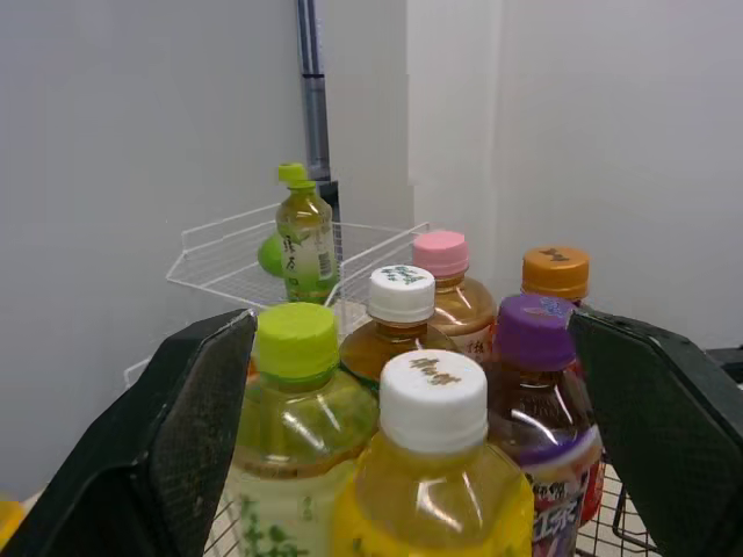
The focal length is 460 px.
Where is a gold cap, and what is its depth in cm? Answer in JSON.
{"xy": [555, 269], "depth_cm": 21.6}
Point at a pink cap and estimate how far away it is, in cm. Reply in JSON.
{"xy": [447, 260], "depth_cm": 28.2}
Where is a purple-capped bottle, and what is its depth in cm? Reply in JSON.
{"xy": [538, 405], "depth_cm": 18.9}
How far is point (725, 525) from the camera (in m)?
0.062
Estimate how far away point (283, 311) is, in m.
0.194
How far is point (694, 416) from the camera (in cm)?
6.3
